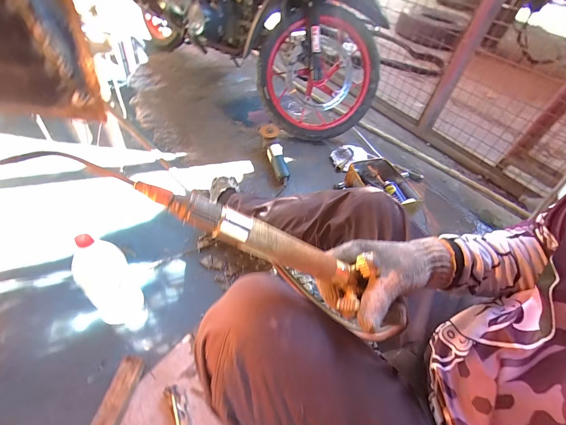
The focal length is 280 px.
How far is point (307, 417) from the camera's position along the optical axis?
24.7 cm

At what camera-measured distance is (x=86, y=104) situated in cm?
40.2

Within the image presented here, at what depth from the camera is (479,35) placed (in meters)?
1.248

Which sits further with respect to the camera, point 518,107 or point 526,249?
point 518,107

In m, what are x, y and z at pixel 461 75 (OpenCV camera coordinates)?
(0.868, -0.670, 1.383)

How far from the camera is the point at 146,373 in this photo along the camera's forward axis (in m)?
0.638

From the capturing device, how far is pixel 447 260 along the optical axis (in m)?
0.332

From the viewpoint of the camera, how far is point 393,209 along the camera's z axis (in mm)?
626

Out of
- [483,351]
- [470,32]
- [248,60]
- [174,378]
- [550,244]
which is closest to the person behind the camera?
[483,351]

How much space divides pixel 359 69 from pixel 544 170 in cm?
129.3

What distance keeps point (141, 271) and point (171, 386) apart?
322 millimetres

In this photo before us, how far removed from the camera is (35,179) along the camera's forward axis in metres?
0.995

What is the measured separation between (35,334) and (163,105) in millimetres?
1171

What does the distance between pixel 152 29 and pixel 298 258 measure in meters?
2.376

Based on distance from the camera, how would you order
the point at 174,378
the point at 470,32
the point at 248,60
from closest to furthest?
the point at 174,378
the point at 470,32
the point at 248,60

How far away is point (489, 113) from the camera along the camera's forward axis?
131.3 centimetres

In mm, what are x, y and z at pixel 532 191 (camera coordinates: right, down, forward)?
(1084, -93, 1234)

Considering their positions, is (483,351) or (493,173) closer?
(483,351)

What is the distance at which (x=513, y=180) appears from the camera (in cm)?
128.3

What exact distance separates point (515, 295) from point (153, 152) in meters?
1.240

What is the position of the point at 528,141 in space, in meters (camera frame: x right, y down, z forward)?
(1.059, -0.307, 1.223)

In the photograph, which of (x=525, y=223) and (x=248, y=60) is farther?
(x=248, y=60)

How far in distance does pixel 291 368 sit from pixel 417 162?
1313 millimetres
